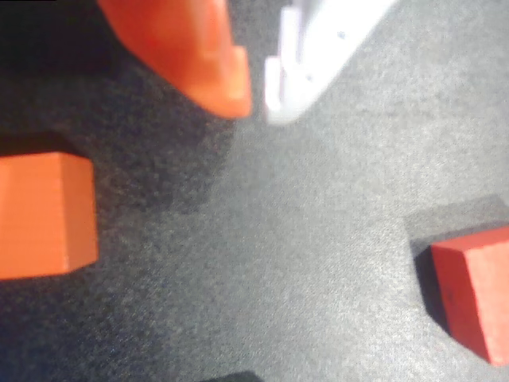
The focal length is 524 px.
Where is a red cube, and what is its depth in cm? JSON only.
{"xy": [478, 294], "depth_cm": 12.6}
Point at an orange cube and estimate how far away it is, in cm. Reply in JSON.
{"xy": [43, 215], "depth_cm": 12.6}
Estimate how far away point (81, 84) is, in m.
0.156
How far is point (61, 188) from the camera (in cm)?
12.7
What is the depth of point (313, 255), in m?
0.154
